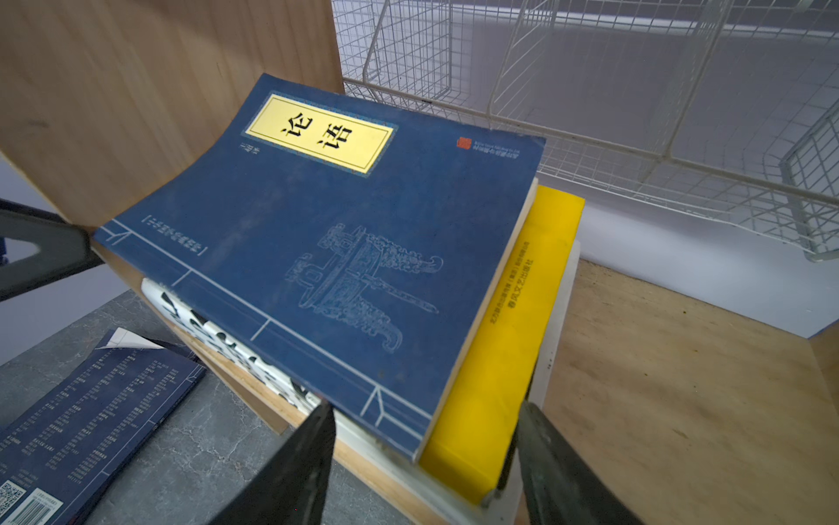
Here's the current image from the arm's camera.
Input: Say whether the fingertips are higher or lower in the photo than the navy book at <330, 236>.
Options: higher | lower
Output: lower
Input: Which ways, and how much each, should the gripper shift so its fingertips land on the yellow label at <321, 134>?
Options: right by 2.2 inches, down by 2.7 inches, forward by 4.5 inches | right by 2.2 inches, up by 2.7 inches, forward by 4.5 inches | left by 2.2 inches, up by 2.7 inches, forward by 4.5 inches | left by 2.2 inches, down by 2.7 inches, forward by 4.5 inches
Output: left by 2.2 inches, up by 2.7 inches, forward by 4.5 inches
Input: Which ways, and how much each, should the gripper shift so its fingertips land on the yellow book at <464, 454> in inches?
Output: right by 0.5 inches, down by 0.2 inches, back by 0.3 inches
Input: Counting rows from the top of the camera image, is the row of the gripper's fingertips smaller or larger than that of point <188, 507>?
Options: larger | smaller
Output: smaller
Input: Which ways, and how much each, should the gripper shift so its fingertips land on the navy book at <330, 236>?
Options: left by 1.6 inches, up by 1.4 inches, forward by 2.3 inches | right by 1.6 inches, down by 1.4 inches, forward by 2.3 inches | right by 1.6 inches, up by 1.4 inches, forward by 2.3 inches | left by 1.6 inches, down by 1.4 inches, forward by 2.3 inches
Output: left by 1.6 inches, up by 1.4 inches, forward by 2.3 inches
